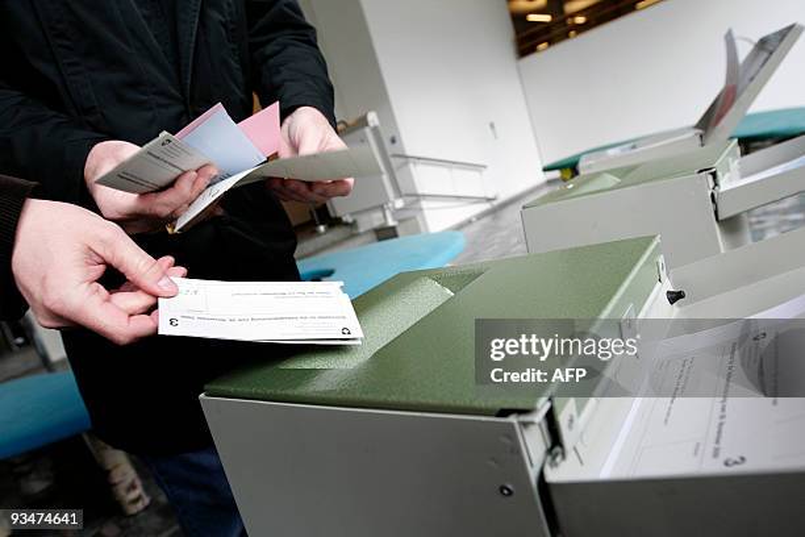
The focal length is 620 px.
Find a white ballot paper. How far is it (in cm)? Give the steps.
Pixel: (262, 312)
Edges: (159, 307), (357, 317)
Span in the image = √((357 - 159)² + (317 - 307)²) = 198 px
True span ≈ 14.5 cm
Distance from the camera = focal length × true span / span in the image = 620 × 14.5 / 198 = 45.4 cm
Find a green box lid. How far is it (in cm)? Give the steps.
Pixel: (443, 332)
Edges: (211, 395), (657, 257)
Span in the image = √((657 - 211)² + (395 - 257)²) = 467 px
True span ≈ 33.2 cm
Distance from the camera = focal length × true span / span in the image = 620 × 33.2 / 467 = 44.1 cm
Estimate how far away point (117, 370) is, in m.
0.631
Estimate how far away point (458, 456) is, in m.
0.343
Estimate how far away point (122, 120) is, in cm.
62.8
